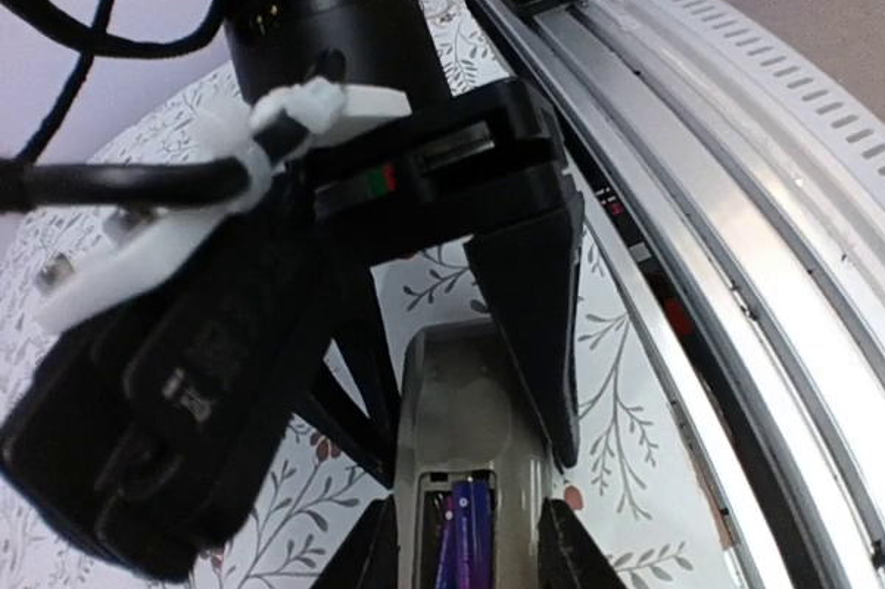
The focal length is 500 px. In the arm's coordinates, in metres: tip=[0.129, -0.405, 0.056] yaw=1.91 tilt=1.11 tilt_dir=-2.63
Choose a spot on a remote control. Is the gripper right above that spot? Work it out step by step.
Remote control: at (460, 420)
Where the gripper would land: (508, 534)
Gap right in the picture ≈ -0.013 m
Gap up in the picture ≈ 0.034 m
Picture right, in the arm's axes = (cos(yaw), sin(yaw)) = (cos(1.91), sin(1.91)) = (-0.333, 0.943)
Picture up, in the arm's axes = (-sin(yaw), cos(yaw)) = (-0.943, -0.333)
Move = gap right · picture right + gap up · picture up = -0.013 · (-0.333, 0.943) + 0.034 · (-0.943, -0.333) = (-0.028, -0.024) m
New position = tip + move = (0.129, -0.405) + (-0.028, -0.024) = (0.101, -0.429) m
Length of the move = √((-0.028)² + (-0.024)²) = 0.037 m
Lined up (within 0.02 m)? 0.037 ≥ 0.02, so no
